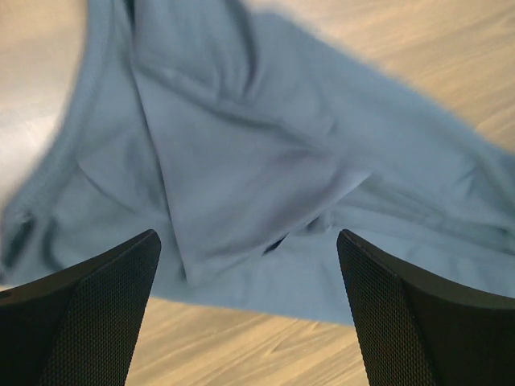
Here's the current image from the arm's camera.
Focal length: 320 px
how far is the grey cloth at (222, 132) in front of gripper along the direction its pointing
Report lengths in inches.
approx. 4 in
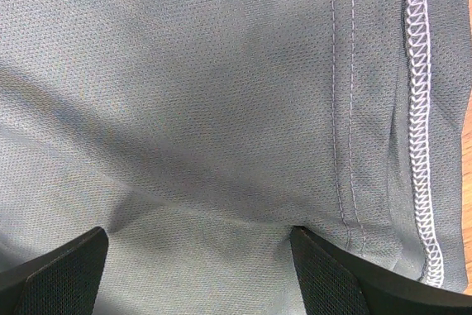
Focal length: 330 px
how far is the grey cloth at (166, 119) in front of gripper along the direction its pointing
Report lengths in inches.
approx. 1 in
